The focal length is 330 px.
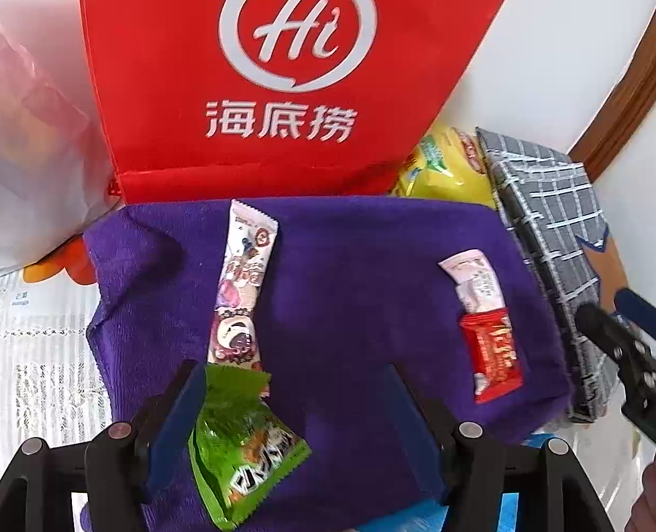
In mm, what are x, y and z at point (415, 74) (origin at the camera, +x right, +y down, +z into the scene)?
(58, -122, 176)

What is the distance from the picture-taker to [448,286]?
26.6 centimetres

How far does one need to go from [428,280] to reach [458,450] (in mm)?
203

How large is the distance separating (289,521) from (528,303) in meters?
0.26

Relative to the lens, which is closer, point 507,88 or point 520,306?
point 520,306

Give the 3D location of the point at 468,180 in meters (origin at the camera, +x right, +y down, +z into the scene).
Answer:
(0.148, -0.089, 0.311)

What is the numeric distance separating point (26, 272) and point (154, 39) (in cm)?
19.4

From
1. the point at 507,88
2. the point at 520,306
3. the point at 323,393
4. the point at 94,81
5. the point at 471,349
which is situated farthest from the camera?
the point at 507,88

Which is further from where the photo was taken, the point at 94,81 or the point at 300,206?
the point at 300,206

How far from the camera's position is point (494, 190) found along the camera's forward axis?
1.080 feet

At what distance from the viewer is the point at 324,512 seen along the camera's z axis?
0.441 ft

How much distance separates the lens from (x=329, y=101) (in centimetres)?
18.4

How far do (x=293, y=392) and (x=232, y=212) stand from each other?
0.12 meters

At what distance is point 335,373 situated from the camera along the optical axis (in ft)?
0.66

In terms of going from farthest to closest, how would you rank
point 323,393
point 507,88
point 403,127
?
point 507,88 → point 403,127 → point 323,393

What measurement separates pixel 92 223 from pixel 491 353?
12.91 inches

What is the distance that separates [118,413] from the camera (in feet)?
0.41

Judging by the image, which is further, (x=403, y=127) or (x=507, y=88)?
(x=507, y=88)

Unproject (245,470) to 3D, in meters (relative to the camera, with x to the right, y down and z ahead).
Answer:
(-0.037, 0.096, 0.128)

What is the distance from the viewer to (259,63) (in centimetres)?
15.1

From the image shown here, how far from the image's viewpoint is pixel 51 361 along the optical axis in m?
0.15

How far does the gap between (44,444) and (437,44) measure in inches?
10.01

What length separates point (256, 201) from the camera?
21.6 centimetres
